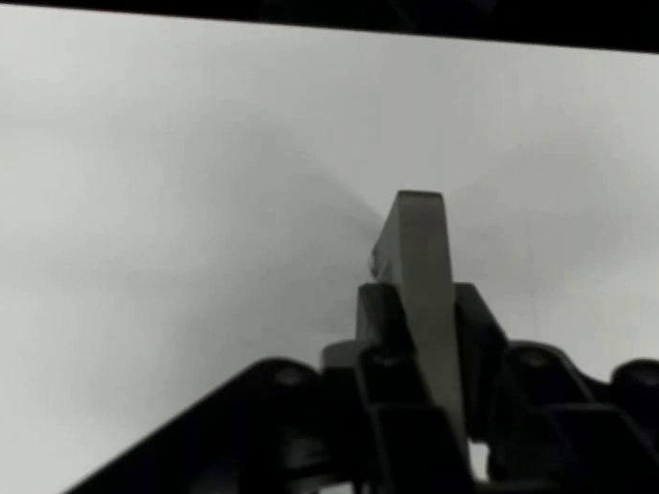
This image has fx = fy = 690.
Question: Which is nearer to us in this shot, the surface at (54, 148) or the surface at (8, 326)?
Answer: The surface at (8, 326).

Question: In this picture, how far from the camera is the surface at (198, 97)?
Answer: 22.1 cm.

Question: For this image, determine the depth of the surface at (163, 153).
Answer: 20.9 cm.

Question: Which of the surface at (184, 420) or the surface at (565, 335) is the shorter distance from the camera?
Answer: The surface at (184, 420).

Question: Distance of the surface at (372, 75) from the lens?
Answer: 23.3 cm.

